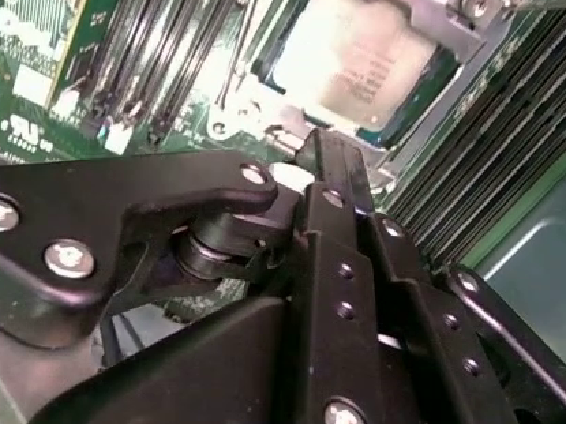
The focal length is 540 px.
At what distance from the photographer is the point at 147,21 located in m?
0.18

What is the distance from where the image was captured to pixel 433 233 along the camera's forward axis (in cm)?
21.5

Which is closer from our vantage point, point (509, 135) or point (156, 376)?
point (156, 376)

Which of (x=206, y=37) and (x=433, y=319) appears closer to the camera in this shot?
(x=433, y=319)

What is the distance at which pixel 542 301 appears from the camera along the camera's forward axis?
18.6 cm

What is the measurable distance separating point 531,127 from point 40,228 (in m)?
0.17

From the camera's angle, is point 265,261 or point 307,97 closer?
point 265,261

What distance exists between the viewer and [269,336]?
8.5 cm

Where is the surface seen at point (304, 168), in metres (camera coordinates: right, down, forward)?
(0.006, -0.012, 0.153)

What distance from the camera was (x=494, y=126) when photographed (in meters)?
0.19

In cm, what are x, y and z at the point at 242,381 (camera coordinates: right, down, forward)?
(-0.6, 2.3, 7.4)

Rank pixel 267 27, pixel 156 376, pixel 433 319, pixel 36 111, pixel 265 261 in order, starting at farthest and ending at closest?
pixel 36 111 > pixel 267 27 > pixel 265 261 > pixel 433 319 > pixel 156 376

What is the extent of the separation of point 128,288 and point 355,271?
0.138ft

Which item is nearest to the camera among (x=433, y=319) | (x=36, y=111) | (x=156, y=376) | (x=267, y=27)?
(x=156, y=376)

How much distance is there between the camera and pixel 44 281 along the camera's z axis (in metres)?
0.07

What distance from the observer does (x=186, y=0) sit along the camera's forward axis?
0.17 meters

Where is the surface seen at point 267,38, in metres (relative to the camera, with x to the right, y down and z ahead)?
(-0.005, -0.058, 0.178)

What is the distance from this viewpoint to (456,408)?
78mm

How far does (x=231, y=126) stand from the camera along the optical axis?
19.9 cm

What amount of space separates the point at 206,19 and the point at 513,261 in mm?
145

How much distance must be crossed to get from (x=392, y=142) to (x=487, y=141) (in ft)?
0.11

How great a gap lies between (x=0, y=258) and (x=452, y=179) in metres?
0.17

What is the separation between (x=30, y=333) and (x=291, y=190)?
7.4cm
